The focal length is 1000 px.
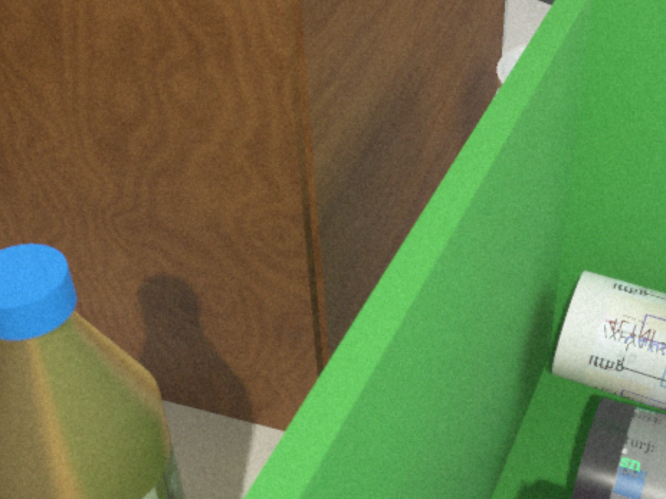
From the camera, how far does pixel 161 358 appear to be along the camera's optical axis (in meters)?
0.525

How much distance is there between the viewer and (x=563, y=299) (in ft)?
1.723

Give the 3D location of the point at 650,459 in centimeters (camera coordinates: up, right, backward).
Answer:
(-8.7, 13.2, -41.3)

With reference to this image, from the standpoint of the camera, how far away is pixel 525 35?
2.798 ft

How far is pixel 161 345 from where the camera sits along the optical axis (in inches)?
20.39

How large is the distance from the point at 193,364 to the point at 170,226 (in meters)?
0.091

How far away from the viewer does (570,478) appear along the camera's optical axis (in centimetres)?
48.8

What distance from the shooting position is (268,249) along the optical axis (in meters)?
0.446

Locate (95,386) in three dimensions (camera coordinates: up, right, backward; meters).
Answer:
(-0.044, -0.076, -0.319)

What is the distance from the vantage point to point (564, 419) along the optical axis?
517mm

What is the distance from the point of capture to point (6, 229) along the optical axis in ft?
1.653

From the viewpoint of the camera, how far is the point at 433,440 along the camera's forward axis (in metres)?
0.335

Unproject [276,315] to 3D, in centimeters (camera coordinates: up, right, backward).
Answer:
(-3.1, -2.7, -47.2)
